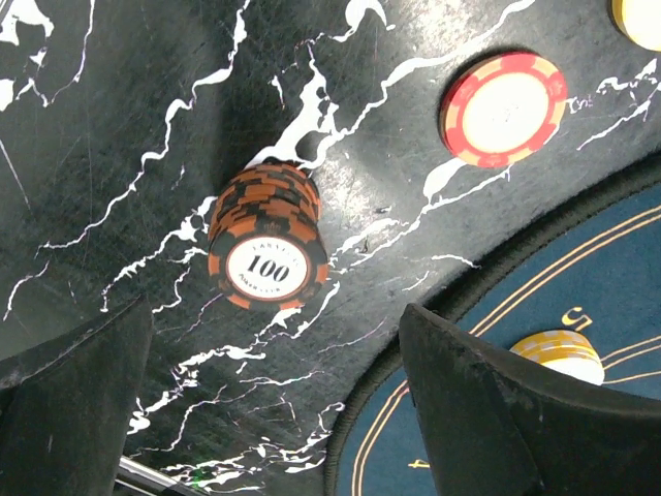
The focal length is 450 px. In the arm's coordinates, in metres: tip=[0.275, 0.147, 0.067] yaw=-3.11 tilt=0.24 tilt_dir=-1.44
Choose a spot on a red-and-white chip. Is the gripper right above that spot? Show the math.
Red-and-white chip: at (501, 113)
Where the gripper would land: (272, 294)
Offset right in the picture: about 0.078 m
Offset up in the picture: about 0.052 m
Picture right, in the arm's axes = (cos(yaw), sin(yaw)) = (cos(-3.11), sin(-3.11)) = (-1.000, -0.032)
Picture up, in the arm's axes = (-sin(yaw), cos(yaw)) = (0.032, -1.000)
Move = offset right * picture right + offset up * picture up = 0.078 * (-1.000, -0.032) + 0.052 * (0.032, -1.000) = (-0.076, -0.054) m
Target = tip + move = (0.275, 0.147) + (-0.076, -0.054) = (0.199, 0.093) m
Distance to move = sqrt((-0.076)^2 + (-0.054)^2) = 0.093 m
Lined up (within 0.02 m)? 0.093 >= 0.02, so no
